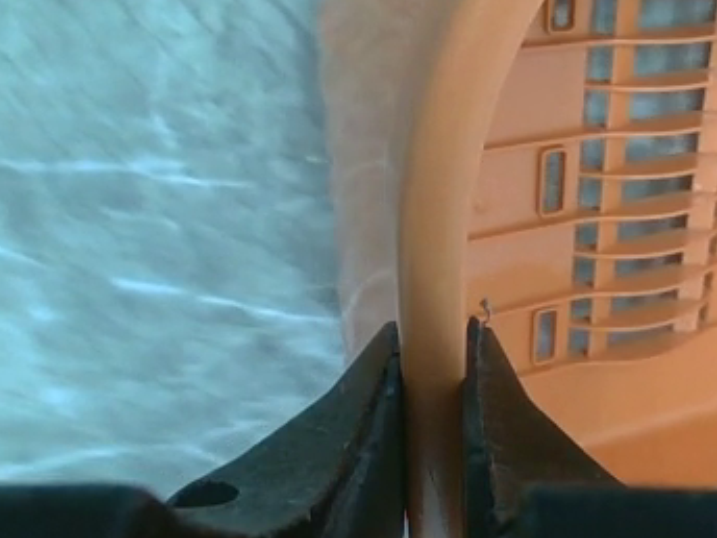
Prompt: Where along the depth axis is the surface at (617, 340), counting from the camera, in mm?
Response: 306 millimeters

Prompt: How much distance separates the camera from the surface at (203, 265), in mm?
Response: 300 millimeters

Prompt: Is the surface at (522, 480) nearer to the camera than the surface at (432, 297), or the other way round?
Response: the surface at (522, 480)

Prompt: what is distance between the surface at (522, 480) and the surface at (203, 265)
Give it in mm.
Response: 233 millimeters

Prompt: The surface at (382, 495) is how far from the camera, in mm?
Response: 76 millimeters

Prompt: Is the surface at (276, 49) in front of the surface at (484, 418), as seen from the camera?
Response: no

